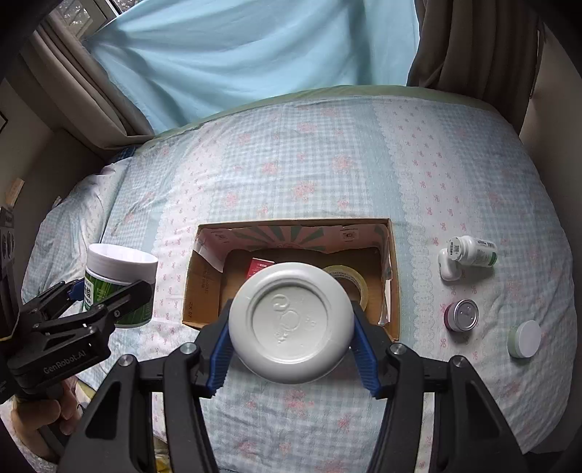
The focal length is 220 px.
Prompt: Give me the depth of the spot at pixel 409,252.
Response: about 0.359 metres

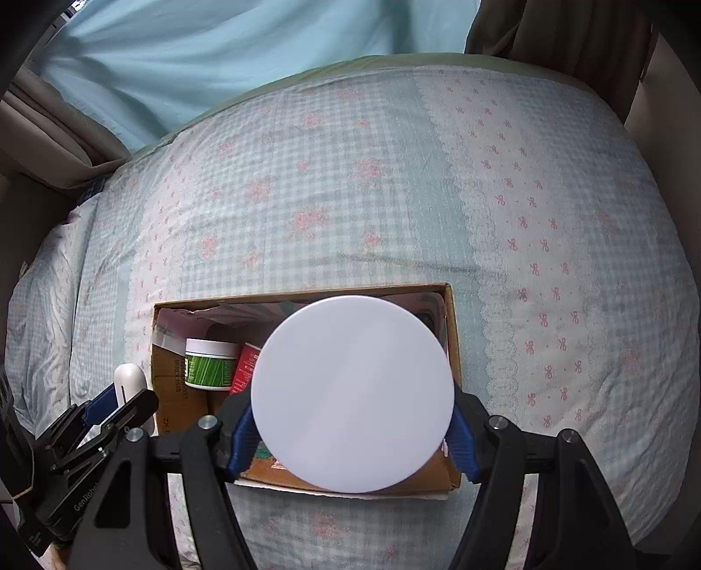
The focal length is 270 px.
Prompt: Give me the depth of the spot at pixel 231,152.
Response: about 0.408 metres

